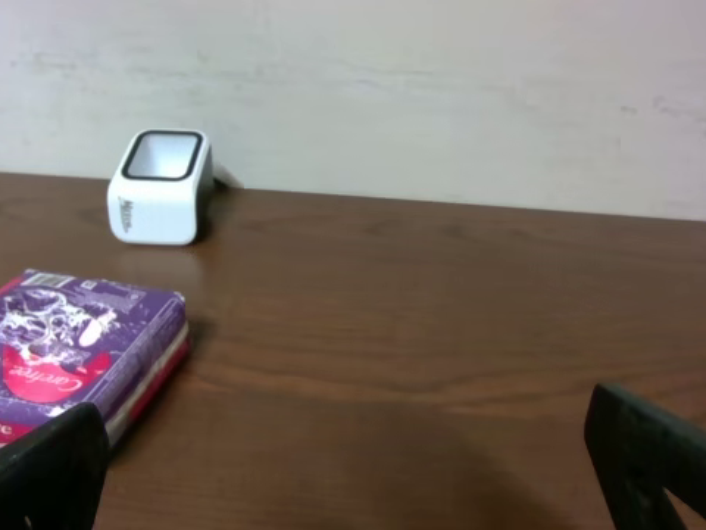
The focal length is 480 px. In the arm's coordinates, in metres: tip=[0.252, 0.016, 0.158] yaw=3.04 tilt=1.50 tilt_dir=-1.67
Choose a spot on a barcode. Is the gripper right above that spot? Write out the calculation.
Barcode: pixel (52, 280)
Where the gripper would land: below the image
Error right in the image ≈ -0.189 m
Error up in the image ≈ 0.207 m
Image right, in the arm's axes = (cos(yaw), sin(yaw)) = (cos(3.04), sin(3.04)) = (-0.995, 0.101)
Image up, in the arm's axes = (-sin(yaw), cos(yaw)) = (-0.101, -0.995)
Move = error right × image right + error up × image up = -0.189 × (-0.995, 0.101) + 0.207 × (-0.101, -0.995) = (0.167, -0.225) m
Goal = tip + move = (0.252, 0.016) + (0.167, -0.225) = (0.419, -0.209) m
Distance to move = √(0.167² + (-0.225)²) = 0.280 m
Lined up (within 0.02 m)? 0.280 ≥ 0.02, so no
